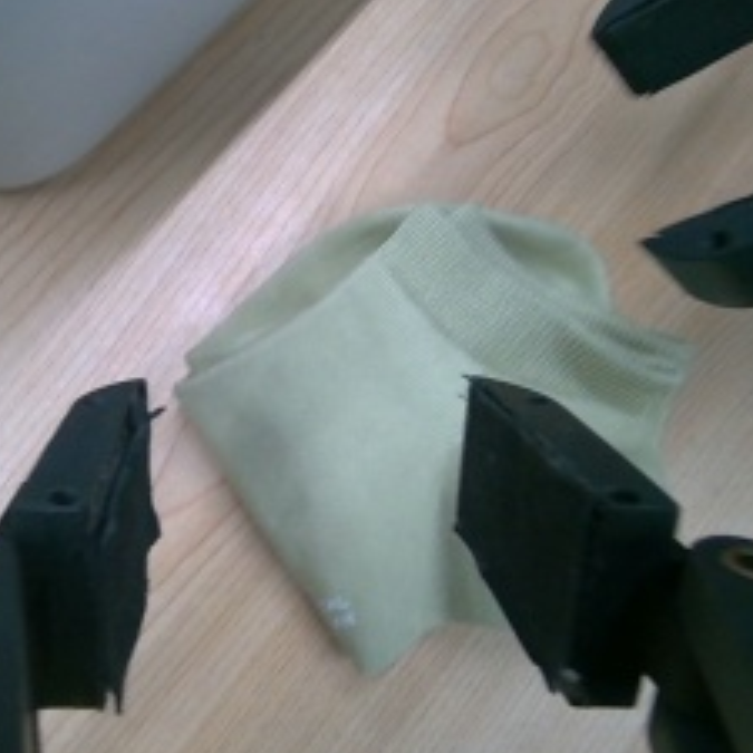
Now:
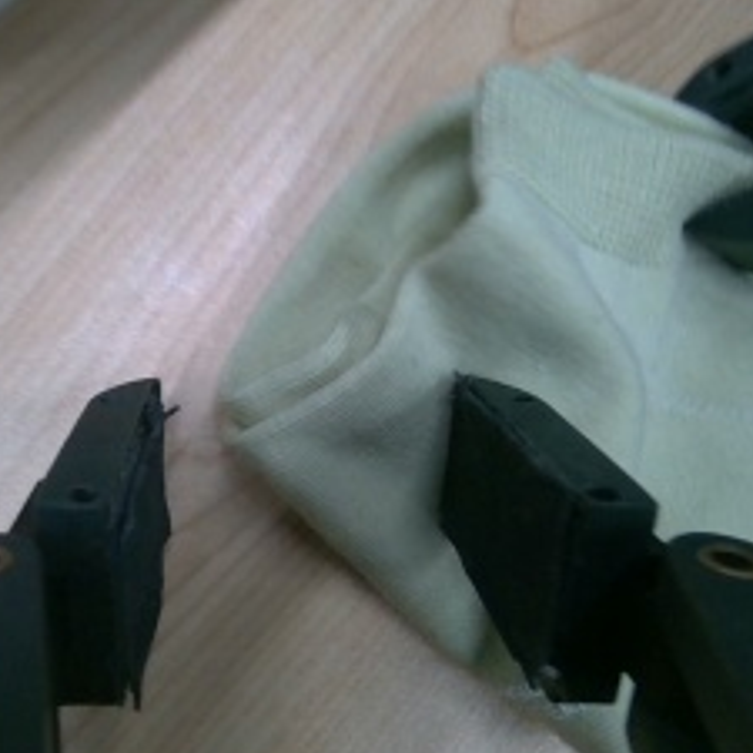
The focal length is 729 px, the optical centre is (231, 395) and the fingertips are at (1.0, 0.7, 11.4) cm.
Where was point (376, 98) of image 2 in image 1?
[353, 184]
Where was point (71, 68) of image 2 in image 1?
[145, 175]
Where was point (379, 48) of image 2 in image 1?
[355, 148]
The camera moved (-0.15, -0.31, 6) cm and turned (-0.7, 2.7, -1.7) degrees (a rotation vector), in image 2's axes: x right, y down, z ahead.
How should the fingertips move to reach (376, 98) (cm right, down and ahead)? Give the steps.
Same point in image 1: (353, 184)
Lens distortion: small
With the camera's turn undone = (353, 184) rotated by (0.7, -2.7, 1.7) degrees = (325, 179)
Parallax in y = 179 - 98 = 81 px
Pixels from centre = 179 - 395 = -216 px
Depth = (focal length · move down - pixels from centre · move ahead) / parallax = (729 · (-0.31) - (-216) · 6) / 81 = (-225.99 - (-1296)) / 81 = 1070.01 / 81 = 13.2 cm
Right of the camera = (x - centre x) · depth / focal length = (376 - 231) · 13.2 / 729 = 2.6 cm
Down from the camera = (y - centre y) · depth / focal length = (98 - 395) · 13.2 / 729 = -5.4 cm
From the fingertips = (right, down, depth) - fingertips = (2.6, -5.4, 13.2) - (1.0, 0.7, 11.4) = (1.6, -6.1, 1.8) cm
Would the fingertips close on that exact spot? no
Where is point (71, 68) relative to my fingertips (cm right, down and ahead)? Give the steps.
Same point in image 1: (145, 175)
Lens distortion: small
With the camera's turn undone = (145, 175) rotated by (0.7, -2.7, 1.7) degrees = (116, 161)
Parallax in y = 161 - 68 = 93 px
Pixels from centre = 161 - 395 = -234 px
Depth = (focal length · move down - pixels from centre · move ahead) / parallax = (729 · (-0.31) - (-234) · 6) / 93 = (-225.99 - (-1404)) / 93 = 1178.01 / 93 = 12.7 cm
Right of the camera = (x - centre x) · depth / focal length = (71 - 231) · 12.7 / 729 = -2.8 cm
Down from the camera = (y - centre y) · depth / focal length = (68 - 395) · 12.7 / 729 = -5.7 cm
From the fingertips = (right, down, depth) - fingertips = (-2.8, -5.7, 12.7) - (1.0, 0.7, 11.4) = (-3.8, -6.4, 1.3) cm
Would the fingertips close on that exact spot? no
